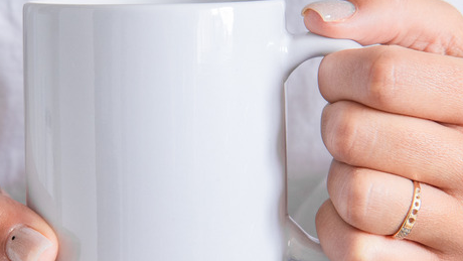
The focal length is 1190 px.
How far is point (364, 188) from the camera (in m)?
0.344
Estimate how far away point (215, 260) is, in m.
0.347
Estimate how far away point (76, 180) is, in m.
0.345
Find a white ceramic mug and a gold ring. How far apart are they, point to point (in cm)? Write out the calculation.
White ceramic mug: at (162, 154), depth ≈ 33.7 cm
Gold ring: at (411, 214), depth ≈ 35.0 cm
Difference in the image plane ≈ 7.5 cm
Depth difference = 35.0 - 33.7 = 1.3 cm
Distance = √(difference in the image plane² + depth difference²) = √(7.5² + 1.3²) = 7.6 cm
